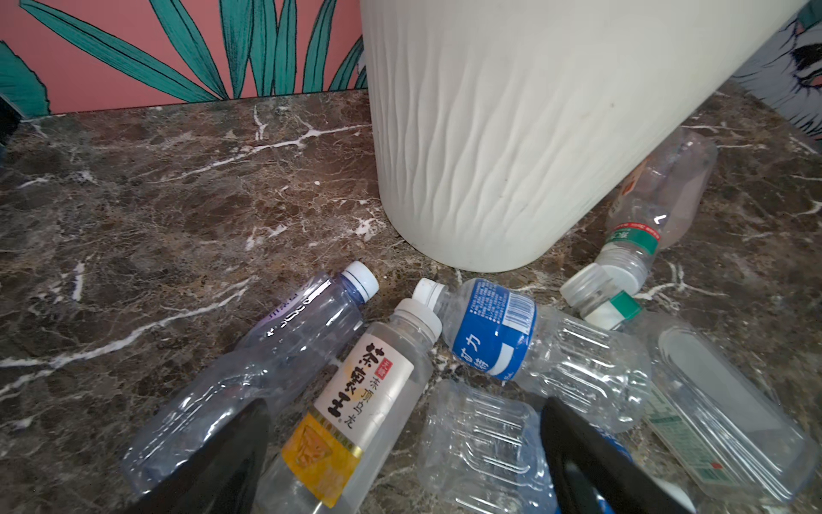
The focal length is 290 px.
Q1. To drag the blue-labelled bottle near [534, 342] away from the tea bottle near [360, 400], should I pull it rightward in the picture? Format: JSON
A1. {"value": "yes"}

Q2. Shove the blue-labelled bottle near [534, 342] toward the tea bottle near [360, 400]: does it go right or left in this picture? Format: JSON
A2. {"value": "left"}

